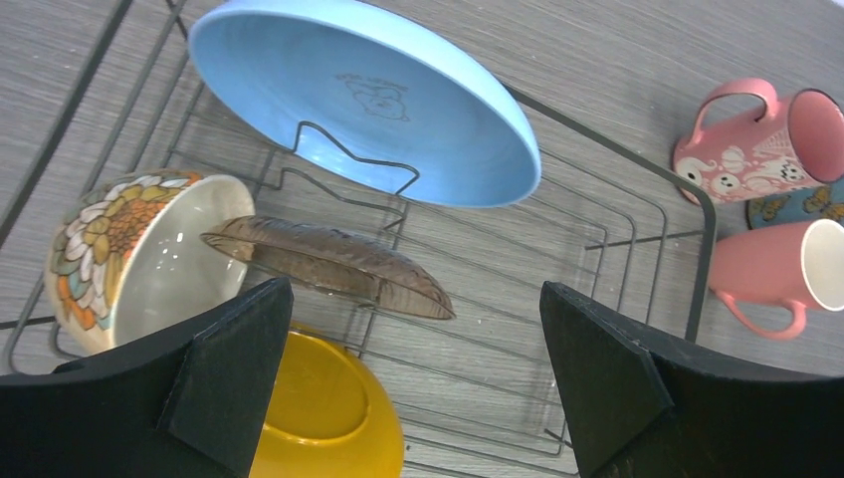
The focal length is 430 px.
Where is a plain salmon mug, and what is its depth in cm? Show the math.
Pixel: (777, 263)
Edges: (776, 225), (776, 340)
Apparent span = 340 - 225 = 115 px
Real span ~ 10.7 cm
Distance = focal length * real span / apparent span = 430 * 10.7 / 115 = 40.0 cm
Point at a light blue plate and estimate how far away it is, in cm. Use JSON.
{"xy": [332, 64], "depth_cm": 23.0}
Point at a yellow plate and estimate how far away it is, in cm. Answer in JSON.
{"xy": [332, 435], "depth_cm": 21.4}
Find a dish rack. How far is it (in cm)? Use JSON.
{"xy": [587, 236], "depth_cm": 42.3}
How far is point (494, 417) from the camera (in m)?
0.369
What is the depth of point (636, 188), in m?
0.450
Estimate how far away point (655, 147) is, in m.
0.466
